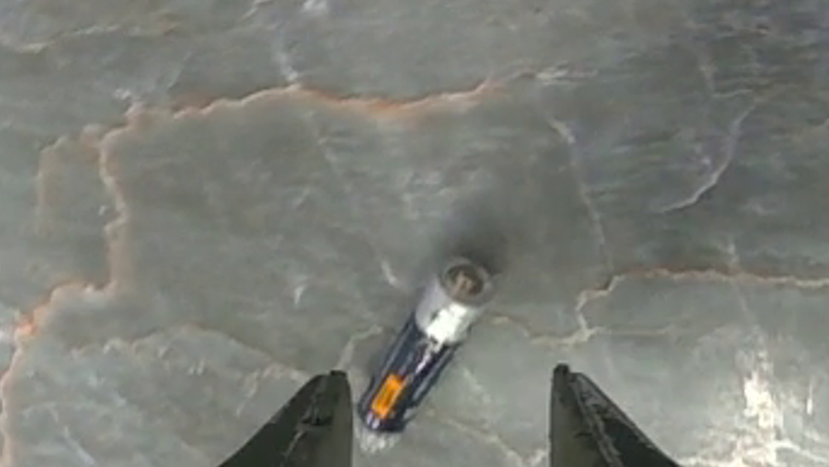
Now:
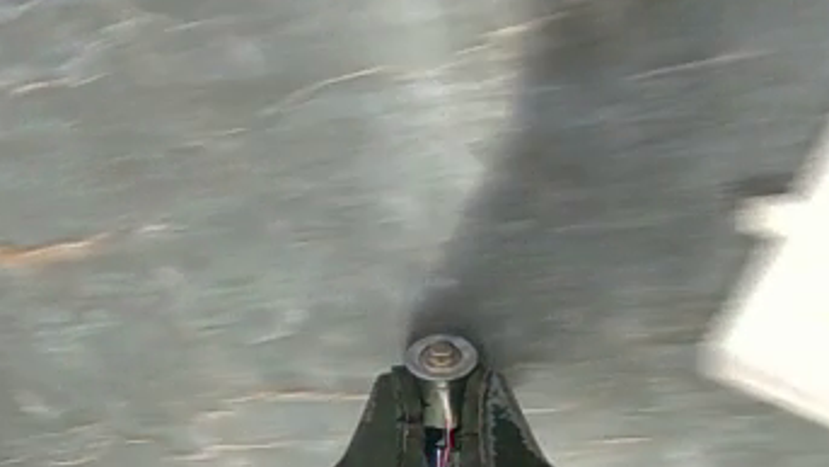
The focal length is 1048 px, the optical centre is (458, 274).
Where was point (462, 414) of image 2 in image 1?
on the gripper
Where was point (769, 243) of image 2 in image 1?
out of view
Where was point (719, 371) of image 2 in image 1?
out of view
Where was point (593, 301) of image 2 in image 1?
out of view
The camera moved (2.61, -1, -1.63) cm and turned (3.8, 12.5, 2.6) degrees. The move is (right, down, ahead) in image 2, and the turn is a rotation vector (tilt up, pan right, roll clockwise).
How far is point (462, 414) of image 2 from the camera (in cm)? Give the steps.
Same point in image 1: it moves with the camera, so can't triangulate
Estimated depth ≈ 12.7 cm
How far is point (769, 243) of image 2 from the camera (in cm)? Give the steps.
Same point in image 1: out of view, so can't triangulate
Estimated depth ≈ 13.3 cm
